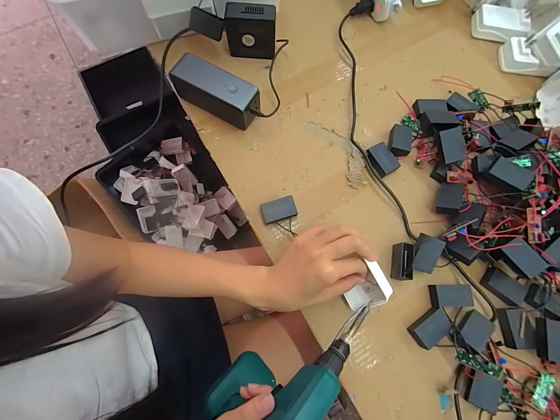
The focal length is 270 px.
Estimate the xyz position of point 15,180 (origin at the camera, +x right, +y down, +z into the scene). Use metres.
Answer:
(-0.259, -0.028, 0.260)

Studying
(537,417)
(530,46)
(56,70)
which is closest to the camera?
(537,417)

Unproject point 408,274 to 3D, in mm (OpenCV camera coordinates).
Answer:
(167, 84, 346)

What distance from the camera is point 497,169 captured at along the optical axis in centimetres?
36.7

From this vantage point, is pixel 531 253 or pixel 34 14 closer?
pixel 531 253

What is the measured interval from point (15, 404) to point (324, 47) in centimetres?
56.8

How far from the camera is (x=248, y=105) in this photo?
38.5 centimetres

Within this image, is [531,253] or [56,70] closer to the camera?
[531,253]

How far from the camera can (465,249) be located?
35.3 cm

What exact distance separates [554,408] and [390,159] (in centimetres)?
36.8

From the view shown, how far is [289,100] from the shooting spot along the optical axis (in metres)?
0.44

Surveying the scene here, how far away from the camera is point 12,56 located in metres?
1.28

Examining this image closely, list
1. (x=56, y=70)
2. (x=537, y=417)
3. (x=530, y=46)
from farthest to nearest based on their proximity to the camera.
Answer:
(x=56, y=70)
(x=530, y=46)
(x=537, y=417)

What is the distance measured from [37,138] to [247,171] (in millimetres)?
1318

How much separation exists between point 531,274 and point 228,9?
54.3 centimetres

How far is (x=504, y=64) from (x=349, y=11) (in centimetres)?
28.8

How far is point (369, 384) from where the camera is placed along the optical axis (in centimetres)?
33.5

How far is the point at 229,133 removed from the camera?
423 mm

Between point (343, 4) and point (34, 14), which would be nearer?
point (343, 4)

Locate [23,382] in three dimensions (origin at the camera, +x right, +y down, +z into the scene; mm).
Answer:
(-178, 120, 184)

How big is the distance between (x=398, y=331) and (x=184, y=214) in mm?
771

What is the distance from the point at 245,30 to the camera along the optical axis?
40.9 centimetres

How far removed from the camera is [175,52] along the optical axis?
449 millimetres
